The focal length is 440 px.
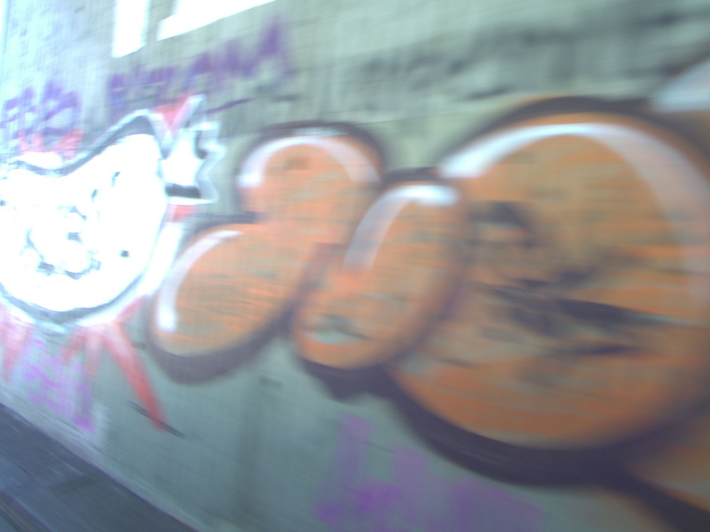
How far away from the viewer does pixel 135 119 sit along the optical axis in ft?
9.19

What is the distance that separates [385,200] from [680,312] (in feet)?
3.15

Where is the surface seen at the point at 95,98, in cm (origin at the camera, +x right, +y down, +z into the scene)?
(-180, -112, 314)

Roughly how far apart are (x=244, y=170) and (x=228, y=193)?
16 cm

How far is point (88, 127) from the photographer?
3.19m

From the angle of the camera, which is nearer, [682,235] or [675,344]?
[682,235]

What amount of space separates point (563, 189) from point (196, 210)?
6.16 ft

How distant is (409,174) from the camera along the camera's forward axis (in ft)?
5.13

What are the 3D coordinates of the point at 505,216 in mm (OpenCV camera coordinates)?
(490, -155, 1413)

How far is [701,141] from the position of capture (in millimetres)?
1087

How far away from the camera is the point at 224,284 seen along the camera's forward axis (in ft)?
7.45

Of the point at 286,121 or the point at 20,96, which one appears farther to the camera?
the point at 20,96

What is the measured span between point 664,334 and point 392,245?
0.88m

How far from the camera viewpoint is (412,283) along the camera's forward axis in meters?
1.54

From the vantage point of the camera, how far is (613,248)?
4.02 feet

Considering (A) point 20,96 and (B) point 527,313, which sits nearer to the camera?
(B) point 527,313

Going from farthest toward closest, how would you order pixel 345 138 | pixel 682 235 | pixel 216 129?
pixel 216 129 → pixel 345 138 → pixel 682 235

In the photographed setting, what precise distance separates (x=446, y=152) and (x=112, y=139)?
242 centimetres

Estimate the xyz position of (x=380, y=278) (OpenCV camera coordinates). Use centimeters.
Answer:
(10, 5, 165)

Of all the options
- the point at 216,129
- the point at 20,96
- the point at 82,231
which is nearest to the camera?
the point at 216,129

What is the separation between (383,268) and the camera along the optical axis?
5.83 feet

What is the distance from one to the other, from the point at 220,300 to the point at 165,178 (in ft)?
2.79

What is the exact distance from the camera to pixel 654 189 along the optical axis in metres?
1.30
